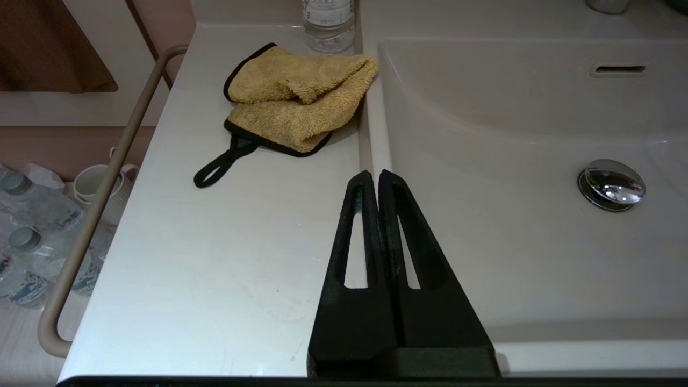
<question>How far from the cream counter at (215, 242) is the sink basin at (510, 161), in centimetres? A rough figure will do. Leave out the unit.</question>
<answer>36</answer>
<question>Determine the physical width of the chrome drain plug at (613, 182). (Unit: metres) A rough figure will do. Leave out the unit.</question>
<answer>0.07</answer>
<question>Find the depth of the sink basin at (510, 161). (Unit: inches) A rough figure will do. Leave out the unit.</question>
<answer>17</answer>
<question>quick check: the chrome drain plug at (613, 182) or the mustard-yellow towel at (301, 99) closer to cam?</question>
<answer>mustard-yellow towel</answer>
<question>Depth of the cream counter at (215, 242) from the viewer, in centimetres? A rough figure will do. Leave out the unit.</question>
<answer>29</answer>
